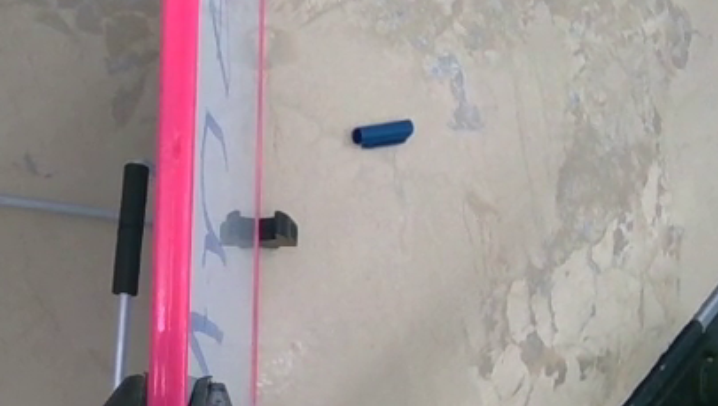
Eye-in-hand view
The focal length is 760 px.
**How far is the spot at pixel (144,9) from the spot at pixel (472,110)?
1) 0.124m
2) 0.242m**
2)

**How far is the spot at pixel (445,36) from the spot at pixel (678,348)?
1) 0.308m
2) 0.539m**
1)

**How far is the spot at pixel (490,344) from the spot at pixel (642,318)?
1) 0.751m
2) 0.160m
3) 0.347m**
2)

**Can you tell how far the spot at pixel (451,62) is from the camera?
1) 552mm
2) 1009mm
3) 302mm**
1)

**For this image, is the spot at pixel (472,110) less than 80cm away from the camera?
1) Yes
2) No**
1)

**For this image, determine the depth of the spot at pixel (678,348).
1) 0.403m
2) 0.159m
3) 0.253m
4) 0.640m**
4)

